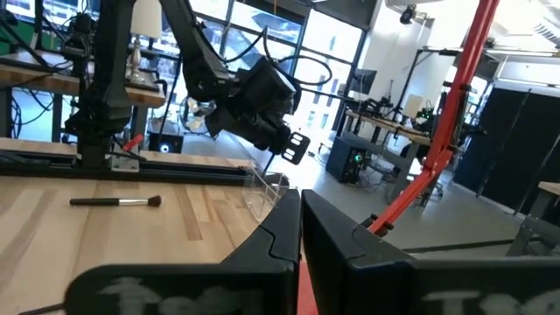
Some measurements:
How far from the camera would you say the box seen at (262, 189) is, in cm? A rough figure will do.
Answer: 62 centimetres from the camera.
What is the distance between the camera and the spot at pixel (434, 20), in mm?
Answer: Maybe 4907 millimetres.
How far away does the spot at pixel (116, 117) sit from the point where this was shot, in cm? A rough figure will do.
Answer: Around 53 centimetres.
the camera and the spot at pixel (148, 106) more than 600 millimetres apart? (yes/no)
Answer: Yes
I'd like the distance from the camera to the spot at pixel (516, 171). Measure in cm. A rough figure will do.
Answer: Estimated at 398 centimetres.
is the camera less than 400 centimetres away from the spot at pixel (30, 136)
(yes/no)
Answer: Yes
